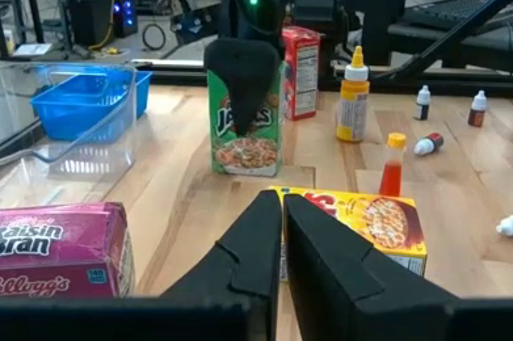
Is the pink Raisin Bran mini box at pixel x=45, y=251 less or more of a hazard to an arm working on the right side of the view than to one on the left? Less
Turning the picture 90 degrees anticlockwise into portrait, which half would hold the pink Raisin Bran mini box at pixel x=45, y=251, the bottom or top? Bottom
